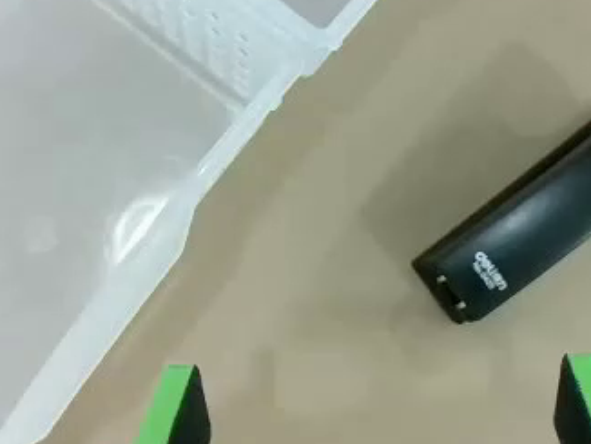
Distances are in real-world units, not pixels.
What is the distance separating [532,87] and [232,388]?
0.587 ft

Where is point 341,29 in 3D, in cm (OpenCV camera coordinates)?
(1.3, -5.8, 19.5)

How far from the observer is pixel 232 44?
0.224m

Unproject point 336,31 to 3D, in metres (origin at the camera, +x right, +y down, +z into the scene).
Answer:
(0.012, -0.058, 0.194)

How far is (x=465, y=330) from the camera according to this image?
25.9 centimetres

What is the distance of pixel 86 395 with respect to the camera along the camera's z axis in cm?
25.0

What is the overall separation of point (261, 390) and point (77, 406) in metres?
0.076

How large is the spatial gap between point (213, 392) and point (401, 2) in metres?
0.181

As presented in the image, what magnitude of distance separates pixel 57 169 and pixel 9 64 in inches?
2.07

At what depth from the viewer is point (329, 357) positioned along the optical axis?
0.842ft

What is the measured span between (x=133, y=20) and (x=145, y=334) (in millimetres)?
128

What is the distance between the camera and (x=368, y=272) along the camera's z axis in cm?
26.0

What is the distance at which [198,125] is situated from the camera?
0.262m

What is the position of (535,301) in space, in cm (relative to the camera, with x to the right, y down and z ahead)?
(10.0, 3.4, 26.2)

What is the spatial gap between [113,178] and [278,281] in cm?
7.8

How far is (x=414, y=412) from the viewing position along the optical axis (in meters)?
0.256

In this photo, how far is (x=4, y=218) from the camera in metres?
0.256

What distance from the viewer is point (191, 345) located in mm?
255
